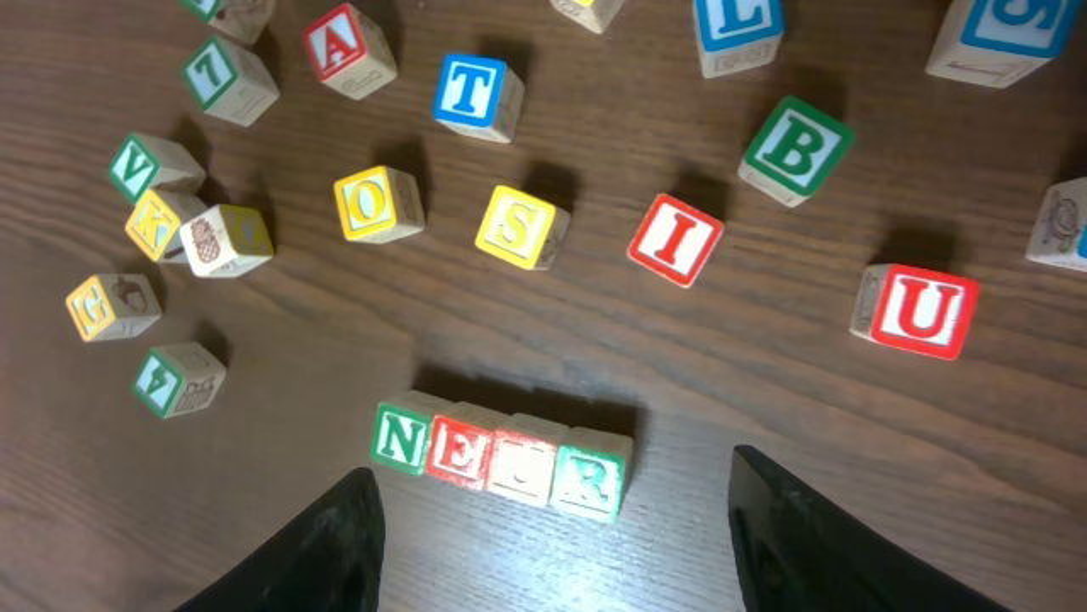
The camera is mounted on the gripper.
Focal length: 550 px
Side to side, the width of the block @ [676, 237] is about 1.2 inches.
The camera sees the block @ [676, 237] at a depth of 8.8 inches.
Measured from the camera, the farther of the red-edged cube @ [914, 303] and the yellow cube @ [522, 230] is the yellow cube.
